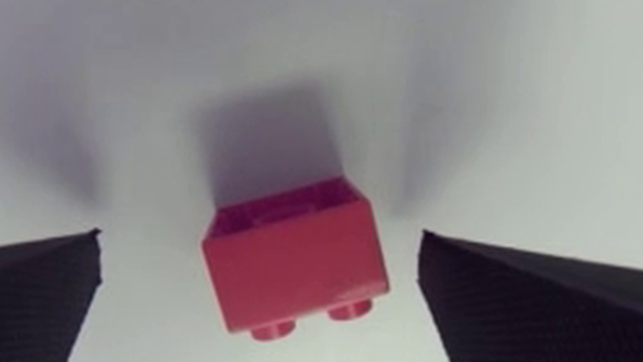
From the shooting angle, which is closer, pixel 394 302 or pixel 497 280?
pixel 497 280

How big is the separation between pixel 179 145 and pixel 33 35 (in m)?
0.046

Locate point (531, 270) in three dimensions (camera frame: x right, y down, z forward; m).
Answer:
(0.030, 0.013, 0.076)

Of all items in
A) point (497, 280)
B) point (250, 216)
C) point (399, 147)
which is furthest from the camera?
point (399, 147)

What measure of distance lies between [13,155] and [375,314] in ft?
0.323

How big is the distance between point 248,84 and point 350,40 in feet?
0.086

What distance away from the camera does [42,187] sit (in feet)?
0.408

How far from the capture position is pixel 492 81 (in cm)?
13.2

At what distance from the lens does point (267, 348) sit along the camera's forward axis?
0.447ft

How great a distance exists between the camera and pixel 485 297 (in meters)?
0.088

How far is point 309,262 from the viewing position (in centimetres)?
10.1

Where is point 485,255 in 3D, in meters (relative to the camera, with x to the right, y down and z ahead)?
(0.027, 0.013, 0.088)

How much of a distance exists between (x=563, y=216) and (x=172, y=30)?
0.111 meters

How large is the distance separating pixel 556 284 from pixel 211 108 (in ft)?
0.283

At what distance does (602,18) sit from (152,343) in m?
0.146

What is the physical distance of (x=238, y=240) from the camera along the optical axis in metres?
0.099

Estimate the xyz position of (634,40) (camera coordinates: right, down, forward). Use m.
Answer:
(0.089, -0.036, 0.136)

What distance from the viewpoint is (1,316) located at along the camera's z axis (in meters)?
0.068

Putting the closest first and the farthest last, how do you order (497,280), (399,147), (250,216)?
(497,280)
(250,216)
(399,147)

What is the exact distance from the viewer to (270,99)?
127 millimetres

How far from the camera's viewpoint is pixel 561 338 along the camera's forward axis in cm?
6.8

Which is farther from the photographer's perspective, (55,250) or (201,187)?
(201,187)

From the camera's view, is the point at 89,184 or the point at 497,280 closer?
the point at 497,280
